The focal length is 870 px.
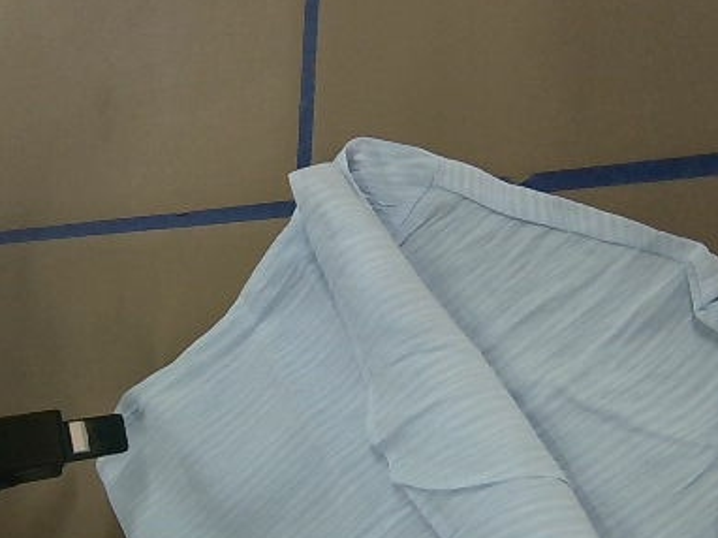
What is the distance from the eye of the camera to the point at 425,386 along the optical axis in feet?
1.323

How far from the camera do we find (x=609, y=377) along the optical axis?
38.5 cm

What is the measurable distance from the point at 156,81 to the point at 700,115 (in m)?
0.344

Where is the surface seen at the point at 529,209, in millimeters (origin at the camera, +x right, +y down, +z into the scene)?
(81, -28, 419)

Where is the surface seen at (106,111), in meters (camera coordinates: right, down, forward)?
(-0.174, -0.108, 0.600)

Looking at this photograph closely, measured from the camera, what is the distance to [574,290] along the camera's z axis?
401 mm

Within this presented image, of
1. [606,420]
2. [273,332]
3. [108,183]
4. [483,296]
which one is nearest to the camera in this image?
[606,420]

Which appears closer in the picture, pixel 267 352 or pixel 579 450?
pixel 579 450

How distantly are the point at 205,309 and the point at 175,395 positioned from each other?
55mm

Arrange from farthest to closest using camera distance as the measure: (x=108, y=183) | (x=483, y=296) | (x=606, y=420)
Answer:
(x=108, y=183) > (x=483, y=296) > (x=606, y=420)

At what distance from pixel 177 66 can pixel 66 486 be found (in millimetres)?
283

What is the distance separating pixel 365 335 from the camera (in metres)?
0.430

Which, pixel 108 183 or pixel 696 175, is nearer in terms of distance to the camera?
pixel 696 175

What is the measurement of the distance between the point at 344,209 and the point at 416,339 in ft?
0.252

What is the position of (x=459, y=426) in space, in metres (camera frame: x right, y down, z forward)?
(0.046, 0.071, 0.393)

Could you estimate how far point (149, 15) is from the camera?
1.948 ft

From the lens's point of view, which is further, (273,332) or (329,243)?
(273,332)

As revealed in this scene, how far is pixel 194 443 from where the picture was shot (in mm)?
495

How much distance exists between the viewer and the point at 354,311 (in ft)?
1.417

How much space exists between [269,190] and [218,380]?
0.114 meters

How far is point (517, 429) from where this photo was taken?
387mm

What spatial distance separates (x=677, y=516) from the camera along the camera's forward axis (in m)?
0.359
